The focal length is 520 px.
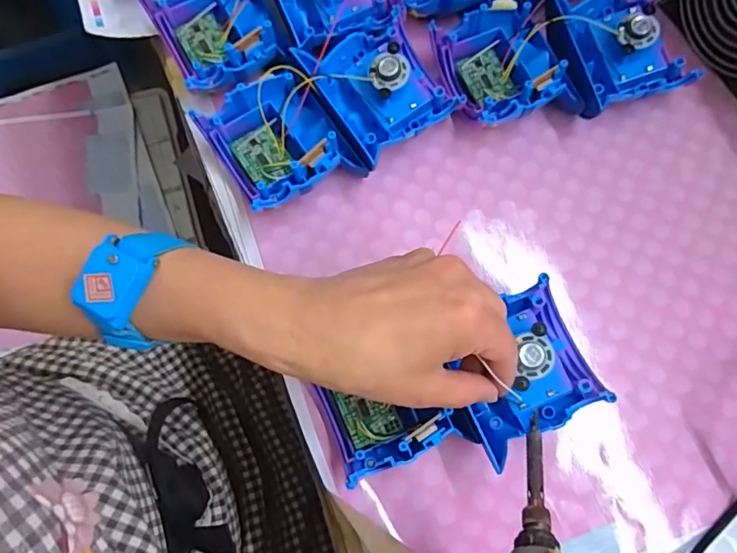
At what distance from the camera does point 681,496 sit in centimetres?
30.1

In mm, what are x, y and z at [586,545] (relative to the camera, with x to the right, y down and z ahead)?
(129, 159, 292)

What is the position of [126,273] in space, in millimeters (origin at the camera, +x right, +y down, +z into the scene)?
(-110, -1, 237)

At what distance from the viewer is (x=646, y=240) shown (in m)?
0.354

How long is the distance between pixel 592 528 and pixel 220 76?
36.9cm

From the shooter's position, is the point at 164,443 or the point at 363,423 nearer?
the point at 363,423

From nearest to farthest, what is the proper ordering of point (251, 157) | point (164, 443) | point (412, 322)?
point (412, 322) < point (251, 157) < point (164, 443)

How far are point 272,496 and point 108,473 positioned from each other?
0.712 feet

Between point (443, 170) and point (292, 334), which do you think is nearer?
point (292, 334)

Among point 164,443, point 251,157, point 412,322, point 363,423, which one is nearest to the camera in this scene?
point 412,322

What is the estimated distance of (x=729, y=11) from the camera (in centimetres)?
36.4

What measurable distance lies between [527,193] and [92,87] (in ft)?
2.734

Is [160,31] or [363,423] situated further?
[160,31]

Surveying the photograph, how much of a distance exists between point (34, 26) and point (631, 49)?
1437mm

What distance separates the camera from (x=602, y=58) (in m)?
0.362

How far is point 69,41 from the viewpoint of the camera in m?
1.102

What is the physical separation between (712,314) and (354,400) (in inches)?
9.52

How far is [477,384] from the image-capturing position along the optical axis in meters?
0.267

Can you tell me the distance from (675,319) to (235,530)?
371 mm

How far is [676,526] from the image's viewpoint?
0.295m

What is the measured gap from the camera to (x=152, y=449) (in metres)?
0.378

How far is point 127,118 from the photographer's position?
2.964 feet

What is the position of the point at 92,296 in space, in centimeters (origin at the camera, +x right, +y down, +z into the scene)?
(-12.7, 0.9, 23.8)
